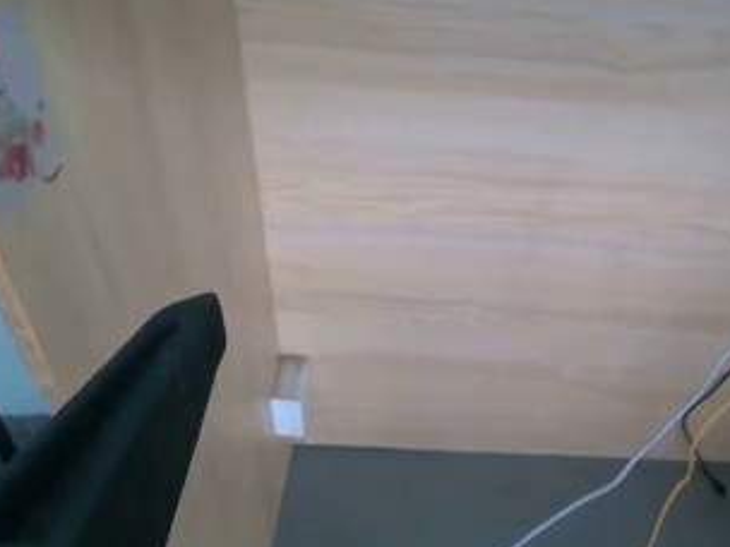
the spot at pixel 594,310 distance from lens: 1048 millimetres
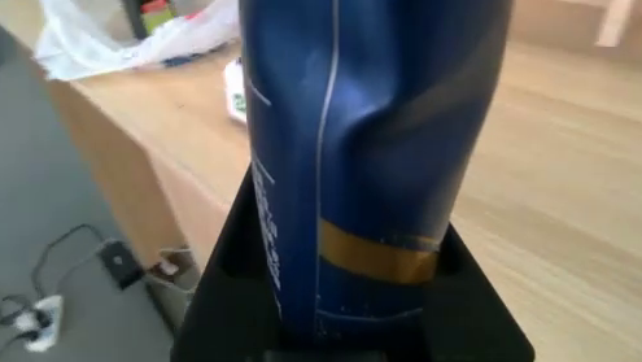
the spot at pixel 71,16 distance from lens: 579 millimetres
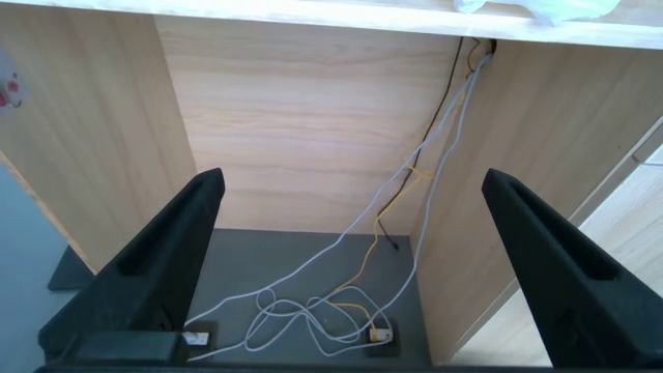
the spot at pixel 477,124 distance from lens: 833 millimetres
